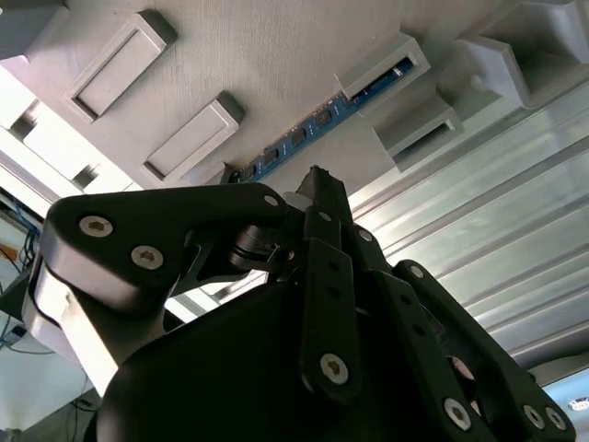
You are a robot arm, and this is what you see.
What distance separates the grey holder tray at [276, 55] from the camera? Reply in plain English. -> From the look of it, the grey holder tray at [276, 55] is 17.2 centimeters from the camera.
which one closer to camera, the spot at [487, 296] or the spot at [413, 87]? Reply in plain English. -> The nearer to the camera, of the spot at [487, 296] and the spot at [413, 87], is the spot at [413, 87].
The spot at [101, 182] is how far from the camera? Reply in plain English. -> The distance from the camera to the spot at [101, 182] is 21.7 centimeters.
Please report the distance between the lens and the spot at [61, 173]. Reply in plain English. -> The spot at [61, 173] sits 21.3 centimeters from the camera.
